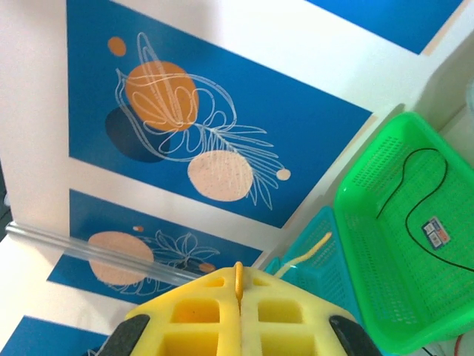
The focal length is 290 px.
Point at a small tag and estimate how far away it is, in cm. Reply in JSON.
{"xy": [433, 229], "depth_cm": 50.5}
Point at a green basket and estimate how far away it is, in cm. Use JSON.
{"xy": [415, 298], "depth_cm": 49.2}
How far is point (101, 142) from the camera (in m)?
0.716
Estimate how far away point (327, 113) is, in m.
0.604
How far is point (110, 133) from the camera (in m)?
0.695
